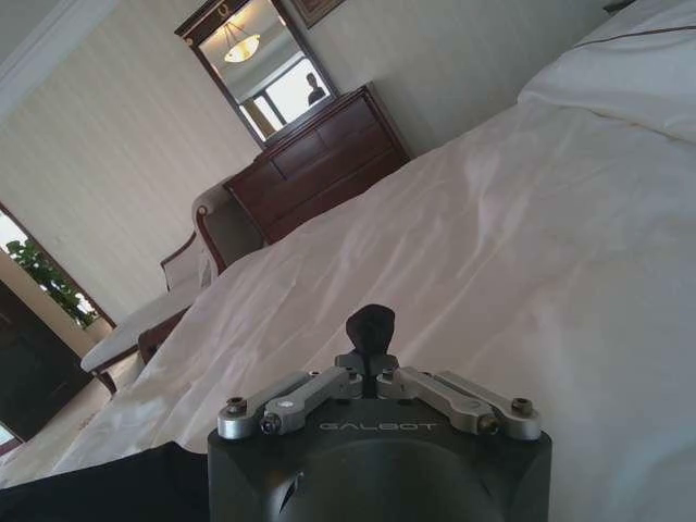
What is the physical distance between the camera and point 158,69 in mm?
3049

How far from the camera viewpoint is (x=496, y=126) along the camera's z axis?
100.3 cm

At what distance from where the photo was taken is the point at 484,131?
41.15 inches

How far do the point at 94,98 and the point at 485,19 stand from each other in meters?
2.859

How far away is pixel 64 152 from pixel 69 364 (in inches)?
87.48

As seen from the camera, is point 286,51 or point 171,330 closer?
point 171,330

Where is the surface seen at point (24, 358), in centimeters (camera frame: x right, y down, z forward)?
(-305.8, 88.9, 404.8)

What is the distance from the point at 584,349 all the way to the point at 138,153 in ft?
11.994

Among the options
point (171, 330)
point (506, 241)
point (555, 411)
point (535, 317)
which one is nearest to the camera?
point (555, 411)

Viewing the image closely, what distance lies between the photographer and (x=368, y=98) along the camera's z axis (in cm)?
251.3

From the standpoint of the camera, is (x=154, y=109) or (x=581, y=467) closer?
(x=581, y=467)

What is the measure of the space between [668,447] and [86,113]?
12.918ft

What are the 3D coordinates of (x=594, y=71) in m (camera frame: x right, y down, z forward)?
(0.454, -0.352, 0.762)

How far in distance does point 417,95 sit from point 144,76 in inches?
78.01

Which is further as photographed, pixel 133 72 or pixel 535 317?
pixel 133 72

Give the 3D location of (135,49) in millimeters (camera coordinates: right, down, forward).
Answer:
(-1486, -1548, 3013)

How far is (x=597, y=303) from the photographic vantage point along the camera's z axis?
0.338m

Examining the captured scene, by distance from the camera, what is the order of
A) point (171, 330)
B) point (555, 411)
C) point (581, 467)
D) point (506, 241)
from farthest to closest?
point (171, 330) > point (506, 241) > point (555, 411) > point (581, 467)

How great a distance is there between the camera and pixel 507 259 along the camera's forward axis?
0.457m

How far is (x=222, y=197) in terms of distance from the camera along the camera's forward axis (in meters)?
2.837

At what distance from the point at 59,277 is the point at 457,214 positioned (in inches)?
190.69

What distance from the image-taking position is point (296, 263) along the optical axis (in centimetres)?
94.6

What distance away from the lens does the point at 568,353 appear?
317 mm
